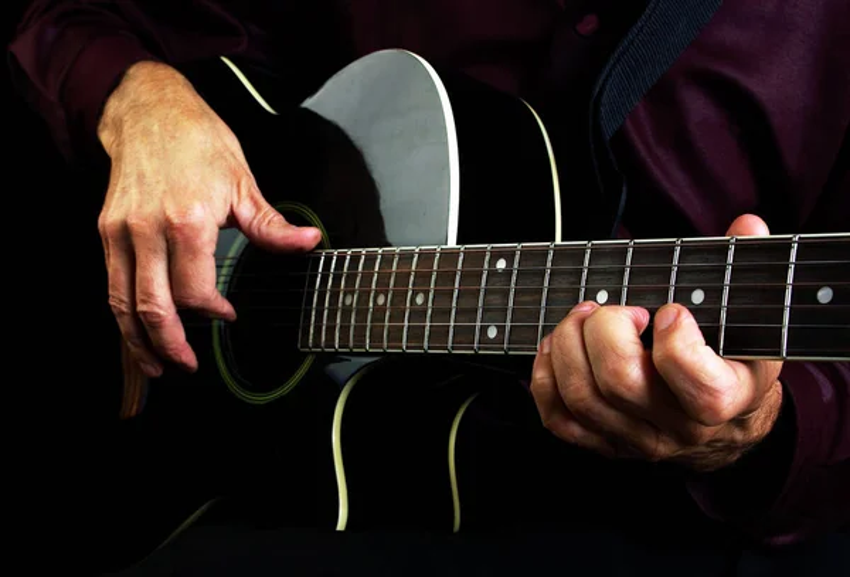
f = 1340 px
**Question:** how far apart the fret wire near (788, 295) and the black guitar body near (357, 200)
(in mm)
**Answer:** 237 mm

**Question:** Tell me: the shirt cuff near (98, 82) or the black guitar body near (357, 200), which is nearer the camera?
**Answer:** The black guitar body

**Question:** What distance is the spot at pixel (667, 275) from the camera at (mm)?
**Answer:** 534 mm

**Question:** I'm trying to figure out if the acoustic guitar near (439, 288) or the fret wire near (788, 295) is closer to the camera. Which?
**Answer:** The fret wire

